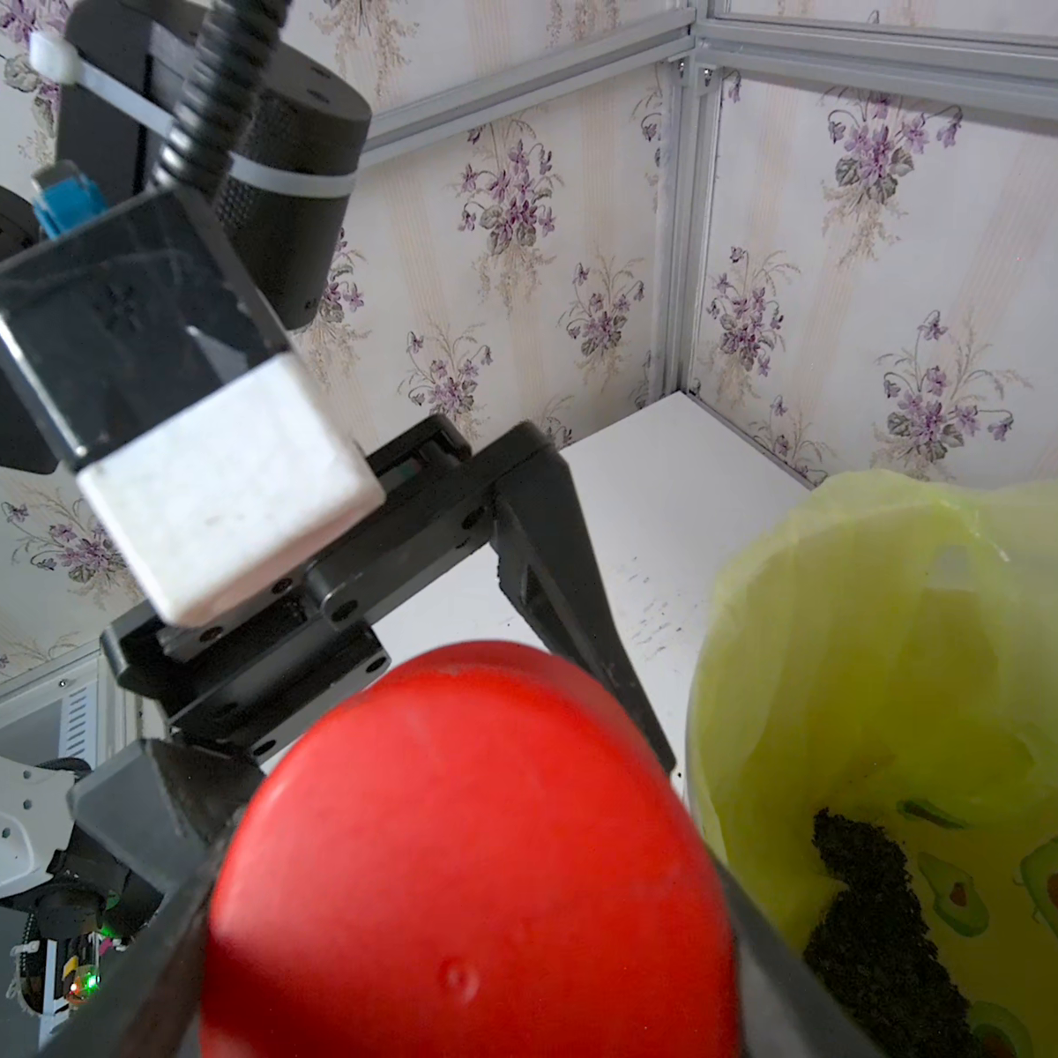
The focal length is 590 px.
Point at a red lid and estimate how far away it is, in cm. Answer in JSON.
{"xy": [470, 890], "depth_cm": 7.3}
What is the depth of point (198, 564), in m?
0.070
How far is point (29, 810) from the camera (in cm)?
37.8
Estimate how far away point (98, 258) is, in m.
0.070
